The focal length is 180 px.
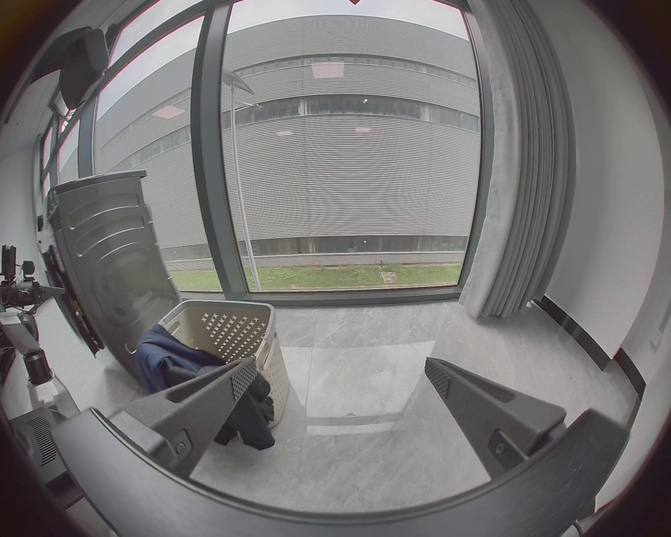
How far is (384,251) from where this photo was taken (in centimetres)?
102.2

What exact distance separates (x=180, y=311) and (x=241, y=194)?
0.66 metres

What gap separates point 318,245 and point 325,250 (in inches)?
1.99

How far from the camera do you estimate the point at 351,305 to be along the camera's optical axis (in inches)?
42.20

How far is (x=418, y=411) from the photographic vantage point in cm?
49.2

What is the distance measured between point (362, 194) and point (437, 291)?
2.527ft

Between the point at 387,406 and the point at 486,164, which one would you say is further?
the point at 486,164

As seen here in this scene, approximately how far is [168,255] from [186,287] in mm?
270

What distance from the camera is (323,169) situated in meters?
0.83

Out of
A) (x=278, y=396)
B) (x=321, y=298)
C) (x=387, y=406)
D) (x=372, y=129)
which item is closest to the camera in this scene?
(x=278, y=396)

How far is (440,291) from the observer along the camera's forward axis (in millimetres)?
1082

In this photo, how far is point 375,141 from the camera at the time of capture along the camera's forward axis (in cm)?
76.7

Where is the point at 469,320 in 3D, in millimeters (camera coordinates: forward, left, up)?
(870, -760, -298)

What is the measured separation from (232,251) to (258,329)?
0.60 metres

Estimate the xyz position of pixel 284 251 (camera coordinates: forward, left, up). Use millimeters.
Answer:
(1014, 293, 94)

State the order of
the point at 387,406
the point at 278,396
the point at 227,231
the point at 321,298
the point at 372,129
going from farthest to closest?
the point at 321,298 → the point at 227,231 → the point at 372,129 → the point at 387,406 → the point at 278,396

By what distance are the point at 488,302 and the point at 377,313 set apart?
24.93 inches

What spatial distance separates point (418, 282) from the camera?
111.9 cm

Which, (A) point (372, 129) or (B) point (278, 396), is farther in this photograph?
(A) point (372, 129)

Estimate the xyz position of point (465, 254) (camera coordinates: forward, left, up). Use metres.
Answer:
(1.024, -0.840, 0.088)

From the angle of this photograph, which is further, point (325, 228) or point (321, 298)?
point (321, 298)

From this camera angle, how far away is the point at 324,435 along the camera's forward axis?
443 millimetres

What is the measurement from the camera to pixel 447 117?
689mm
